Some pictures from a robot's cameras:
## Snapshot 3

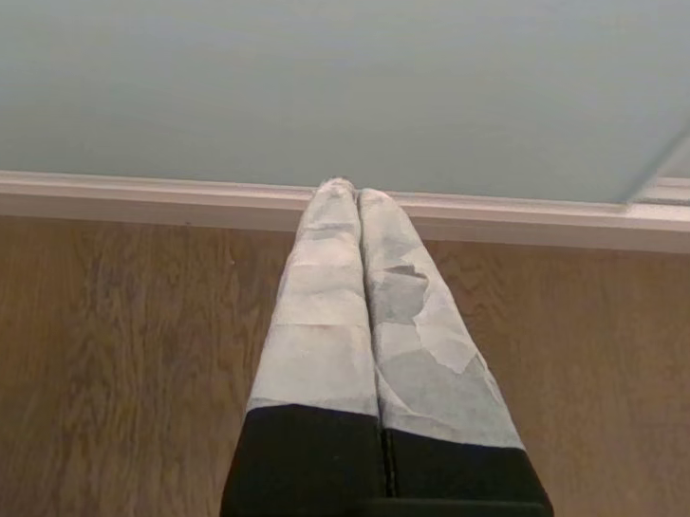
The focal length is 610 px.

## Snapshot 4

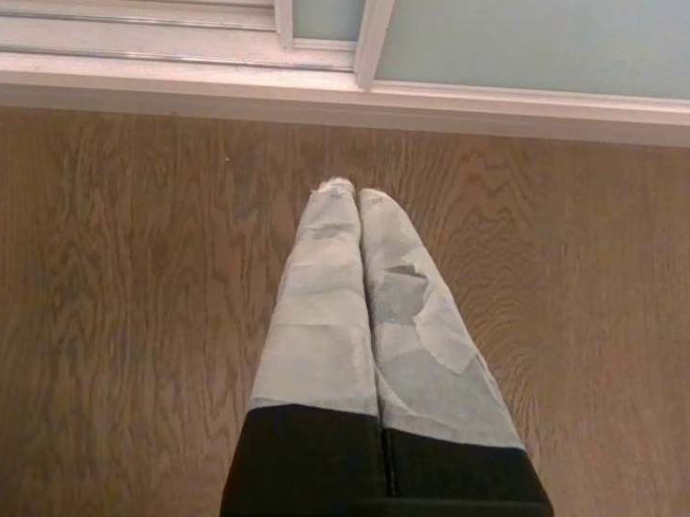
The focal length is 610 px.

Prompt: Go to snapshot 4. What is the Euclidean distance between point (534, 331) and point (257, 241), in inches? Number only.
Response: 13.1

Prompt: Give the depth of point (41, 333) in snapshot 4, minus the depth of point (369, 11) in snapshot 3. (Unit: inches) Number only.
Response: 5.1

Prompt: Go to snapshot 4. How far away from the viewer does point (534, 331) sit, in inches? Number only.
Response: 28.2

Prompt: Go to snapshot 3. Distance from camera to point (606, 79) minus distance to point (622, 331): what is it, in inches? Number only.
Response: -10.3

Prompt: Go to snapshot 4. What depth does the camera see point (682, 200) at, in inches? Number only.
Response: 30.7

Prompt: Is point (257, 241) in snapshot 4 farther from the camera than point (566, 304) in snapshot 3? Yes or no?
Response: no

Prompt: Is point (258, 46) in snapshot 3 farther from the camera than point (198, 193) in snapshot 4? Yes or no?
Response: no

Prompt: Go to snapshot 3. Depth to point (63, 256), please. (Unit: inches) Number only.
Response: 30.1

